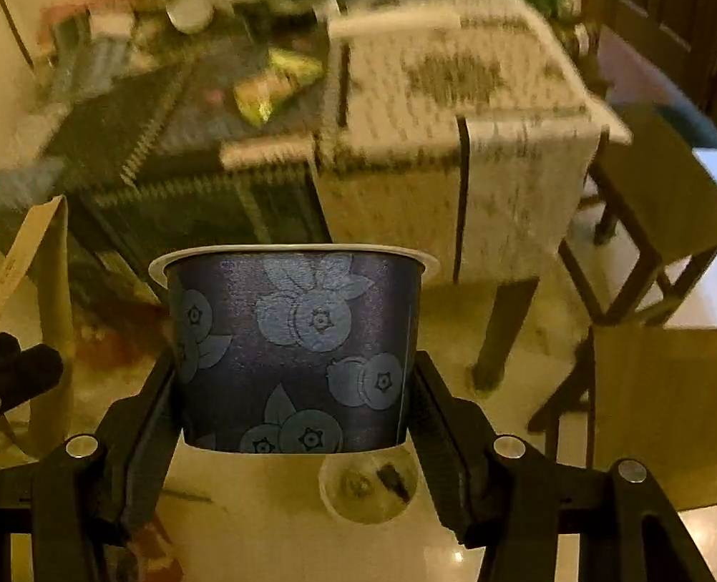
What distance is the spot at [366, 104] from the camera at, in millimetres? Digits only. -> 366
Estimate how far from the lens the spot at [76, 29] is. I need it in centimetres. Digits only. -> 51.8
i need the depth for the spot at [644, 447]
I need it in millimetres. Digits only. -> 417
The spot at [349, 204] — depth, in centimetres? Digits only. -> 39.0
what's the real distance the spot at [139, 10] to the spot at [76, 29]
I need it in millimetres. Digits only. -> 115
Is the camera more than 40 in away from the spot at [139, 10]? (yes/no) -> No.
